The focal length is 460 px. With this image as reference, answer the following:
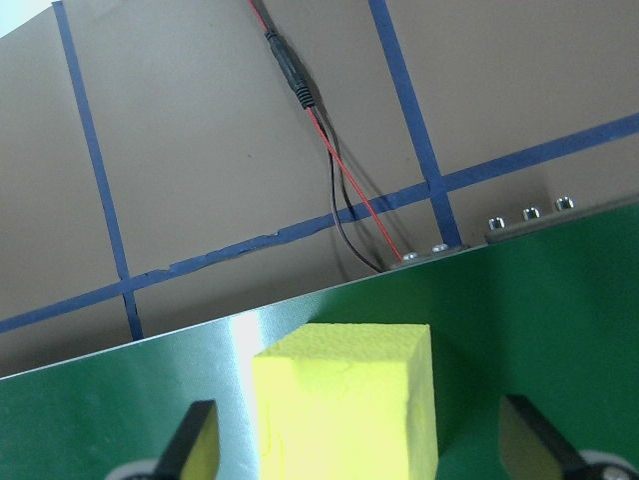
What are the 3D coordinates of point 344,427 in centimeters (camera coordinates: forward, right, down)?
(16.0, 0.7, 6.5)

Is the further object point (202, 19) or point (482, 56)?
point (202, 19)

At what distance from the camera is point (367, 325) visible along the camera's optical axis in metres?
0.215

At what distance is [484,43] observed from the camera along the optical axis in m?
0.265

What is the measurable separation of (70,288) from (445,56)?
12.66 inches

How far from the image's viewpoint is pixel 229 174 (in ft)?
1.042

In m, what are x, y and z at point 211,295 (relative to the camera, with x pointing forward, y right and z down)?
(0.322, -0.078, 0.039)

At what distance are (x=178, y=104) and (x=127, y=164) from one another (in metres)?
0.061

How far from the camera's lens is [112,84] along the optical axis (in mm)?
351

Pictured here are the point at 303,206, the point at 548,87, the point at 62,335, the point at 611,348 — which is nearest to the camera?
the point at 611,348

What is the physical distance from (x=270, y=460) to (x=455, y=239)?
161 millimetres

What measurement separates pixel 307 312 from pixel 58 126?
27.7 centimetres

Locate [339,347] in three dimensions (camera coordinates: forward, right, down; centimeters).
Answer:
(17.9, 0.6, 4.2)

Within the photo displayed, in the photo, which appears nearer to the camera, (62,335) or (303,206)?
(303,206)

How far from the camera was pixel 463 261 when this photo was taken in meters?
0.204

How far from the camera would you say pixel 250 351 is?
239mm

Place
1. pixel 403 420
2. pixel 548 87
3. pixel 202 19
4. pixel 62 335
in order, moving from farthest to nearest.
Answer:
pixel 62 335
pixel 202 19
pixel 548 87
pixel 403 420

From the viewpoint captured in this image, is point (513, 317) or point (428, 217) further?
point (428, 217)

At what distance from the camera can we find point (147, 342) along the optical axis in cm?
26.0

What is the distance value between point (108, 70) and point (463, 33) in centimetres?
26.0

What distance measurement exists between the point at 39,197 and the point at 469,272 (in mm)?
344

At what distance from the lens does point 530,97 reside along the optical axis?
25.7 cm

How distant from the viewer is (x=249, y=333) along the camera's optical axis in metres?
0.239
